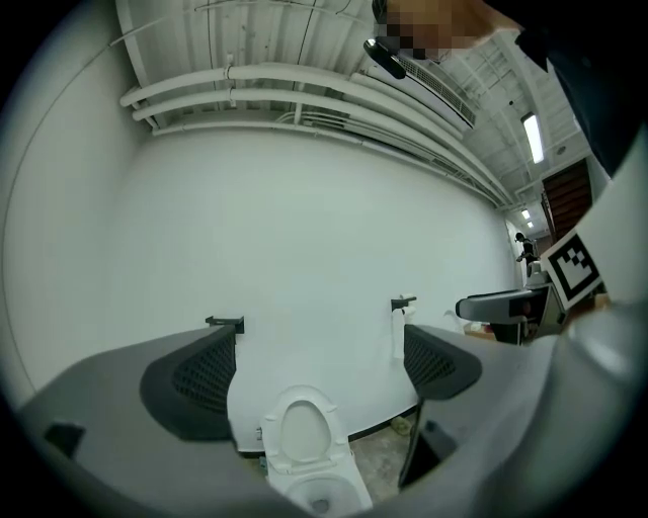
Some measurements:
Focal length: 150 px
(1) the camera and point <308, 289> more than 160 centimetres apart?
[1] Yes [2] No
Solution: 2
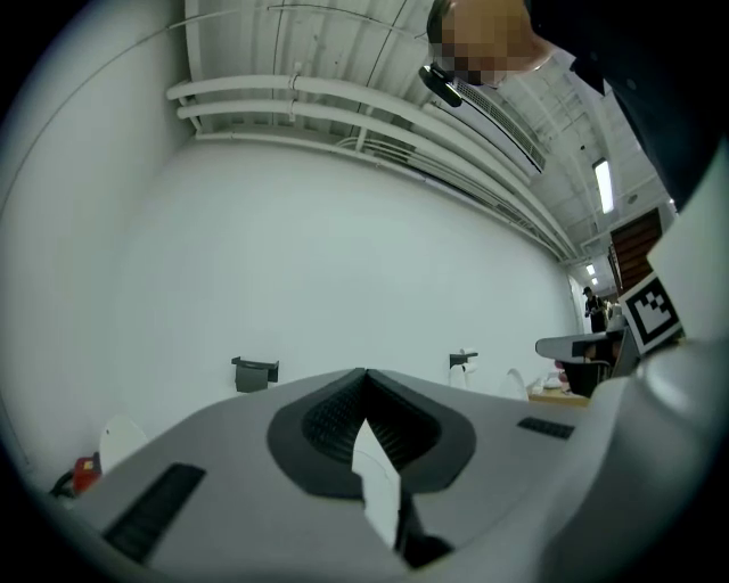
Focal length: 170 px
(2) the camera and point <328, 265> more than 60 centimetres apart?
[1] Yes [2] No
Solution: 1
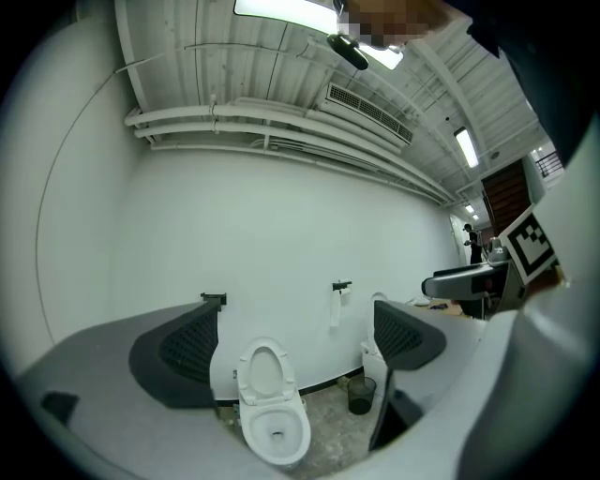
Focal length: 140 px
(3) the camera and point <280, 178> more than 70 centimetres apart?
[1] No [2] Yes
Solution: 2
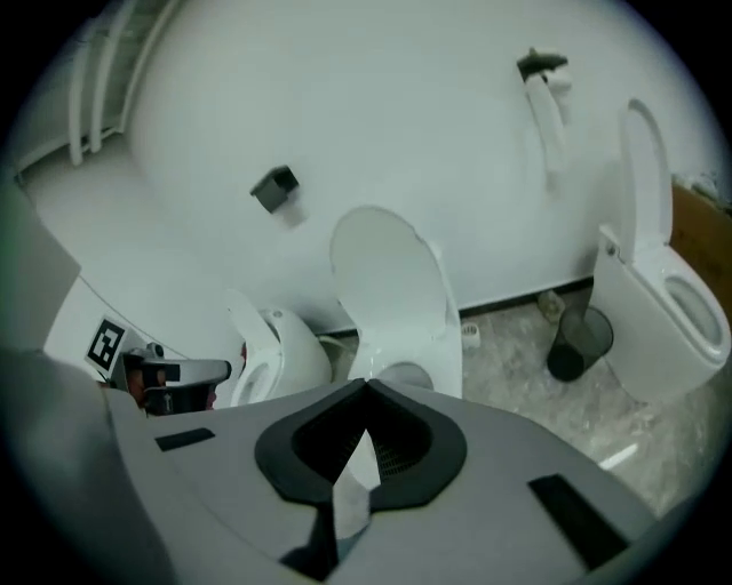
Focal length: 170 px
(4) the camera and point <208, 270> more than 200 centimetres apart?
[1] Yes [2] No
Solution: 2
